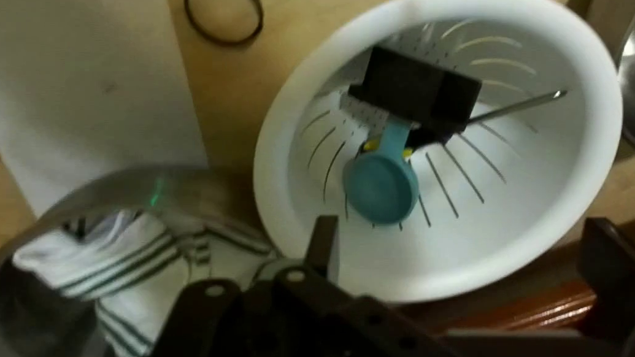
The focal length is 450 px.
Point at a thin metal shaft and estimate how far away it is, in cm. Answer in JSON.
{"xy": [545, 99], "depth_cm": 34.2}
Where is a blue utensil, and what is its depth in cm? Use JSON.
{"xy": [378, 176], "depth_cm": 41.0}
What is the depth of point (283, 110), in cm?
27.2
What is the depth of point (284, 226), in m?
0.332
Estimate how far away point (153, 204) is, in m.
0.322
